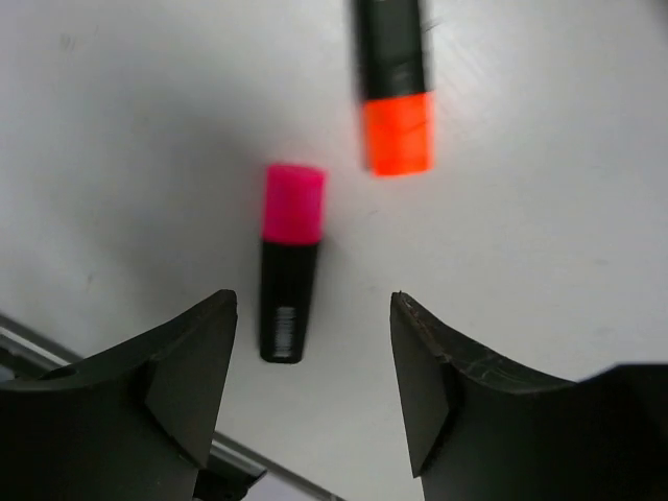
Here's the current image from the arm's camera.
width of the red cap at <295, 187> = 2.5 centimeters
